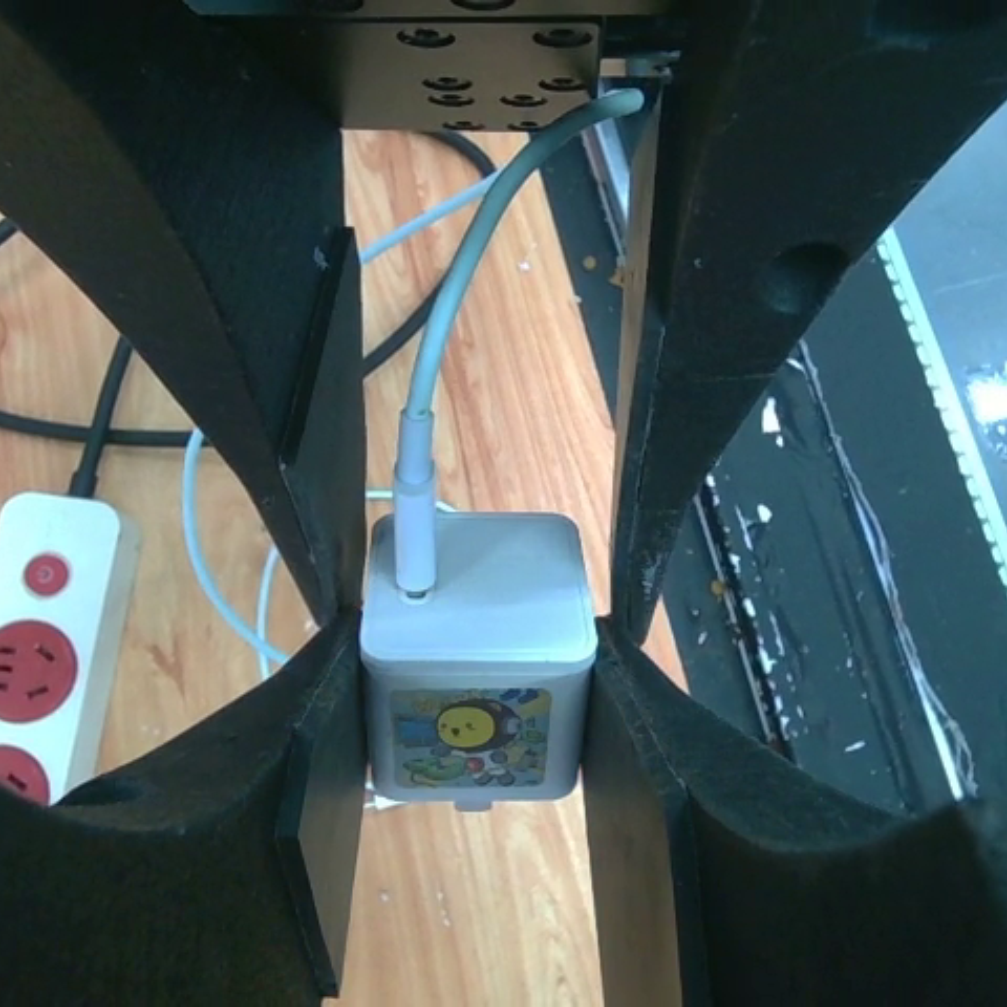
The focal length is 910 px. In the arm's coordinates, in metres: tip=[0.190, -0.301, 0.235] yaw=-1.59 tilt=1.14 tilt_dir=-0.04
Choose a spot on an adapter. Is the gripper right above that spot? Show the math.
Adapter: at (479, 651)
Spot straight below the gripper: (481, 625)
Gap right in the image ≈ -0.001 m
Gap up in the image ≈ -0.008 m
Image right, in the arm's axes = (cos(yaw), sin(yaw)) = (cos(-1.59), sin(-1.59)) = (-0.019, -1.000)
Image up, in the arm's axes = (-sin(yaw), cos(yaw)) = (1.000, -0.019)
Move = gap right · image right + gap up · image up = -0.001 · (-0.019, -1.000) + (-0.008) · (1.000, -0.019) = (-0.008, 0.001) m
Goal = tip + move = (0.190, -0.301) + (-0.008, 0.001) = (0.182, -0.300) m
Length of the move = √((-0.008)² + 0.001²) = 0.008 m
Lined up (within 0.02 m)? 0.008 < 0.02, so yes
